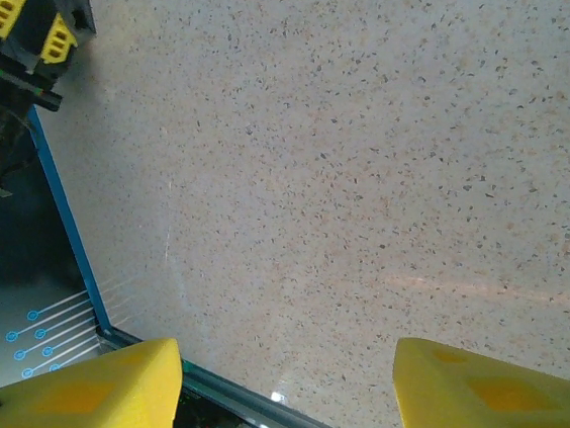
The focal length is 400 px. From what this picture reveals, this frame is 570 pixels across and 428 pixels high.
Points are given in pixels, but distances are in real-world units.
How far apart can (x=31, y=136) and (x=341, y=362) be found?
64.3 centimetres

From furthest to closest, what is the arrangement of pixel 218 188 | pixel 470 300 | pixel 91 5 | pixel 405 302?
pixel 91 5 → pixel 218 188 → pixel 405 302 → pixel 470 300

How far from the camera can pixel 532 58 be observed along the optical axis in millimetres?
182

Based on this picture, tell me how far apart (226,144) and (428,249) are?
0.185m

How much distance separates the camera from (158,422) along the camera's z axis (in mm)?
79

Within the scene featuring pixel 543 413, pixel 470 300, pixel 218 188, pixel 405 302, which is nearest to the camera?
pixel 543 413

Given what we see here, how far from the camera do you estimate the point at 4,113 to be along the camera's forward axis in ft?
1.203

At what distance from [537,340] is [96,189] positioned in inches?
20.88

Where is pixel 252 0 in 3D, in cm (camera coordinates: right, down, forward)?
(-2.3, -14.9, 27.3)

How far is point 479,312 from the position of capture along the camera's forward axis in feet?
0.789

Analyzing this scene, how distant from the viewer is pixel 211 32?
1.010ft

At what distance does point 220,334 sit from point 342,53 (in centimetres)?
33.3

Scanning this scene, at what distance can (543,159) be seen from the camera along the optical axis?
193 millimetres

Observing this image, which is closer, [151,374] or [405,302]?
[151,374]

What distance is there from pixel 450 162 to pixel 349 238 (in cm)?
9.2

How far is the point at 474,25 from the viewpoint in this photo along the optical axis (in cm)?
19.3

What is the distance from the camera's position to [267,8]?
0.268 metres

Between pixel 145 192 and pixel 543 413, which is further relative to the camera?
pixel 145 192

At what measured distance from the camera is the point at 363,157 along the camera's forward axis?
0.846 feet

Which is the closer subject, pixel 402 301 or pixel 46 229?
pixel 402 301

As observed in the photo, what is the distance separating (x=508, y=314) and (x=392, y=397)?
12.6 cm

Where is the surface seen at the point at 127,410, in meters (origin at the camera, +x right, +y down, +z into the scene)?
(-0.026, 0.032, 0.065)

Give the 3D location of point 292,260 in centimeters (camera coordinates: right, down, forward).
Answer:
(0.6, 3.9, 33.3)
